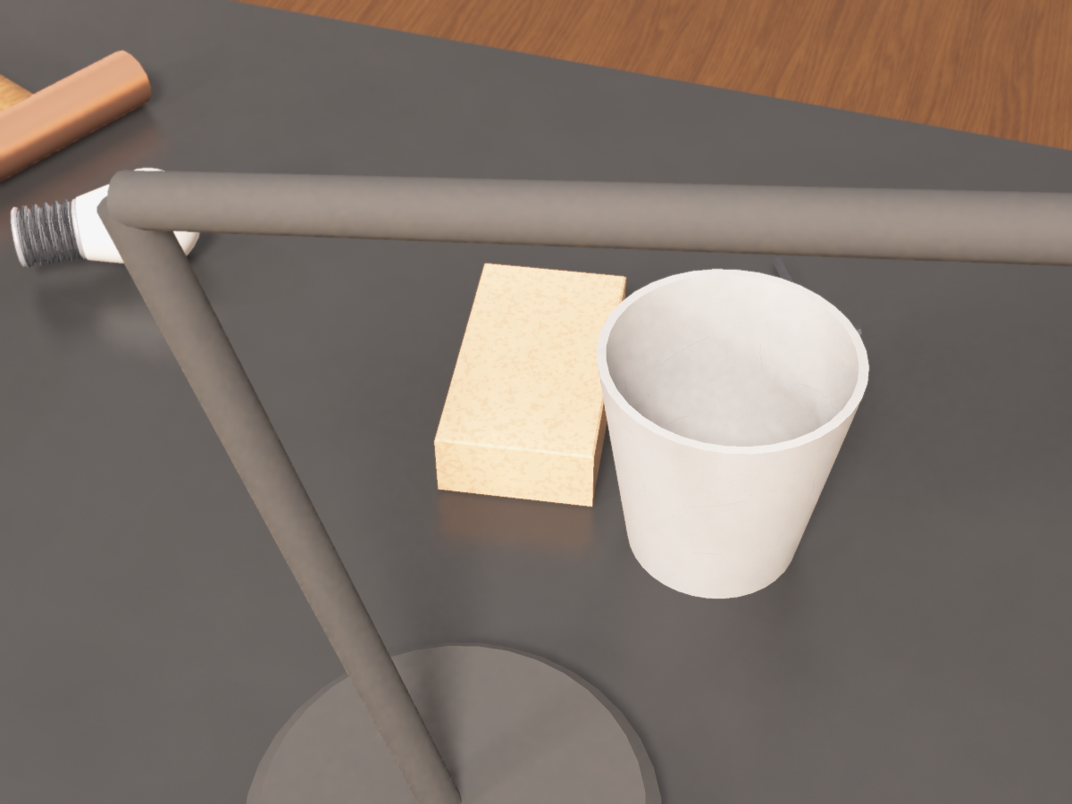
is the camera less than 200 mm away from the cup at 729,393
no

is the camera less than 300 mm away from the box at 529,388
no

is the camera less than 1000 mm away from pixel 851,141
yes

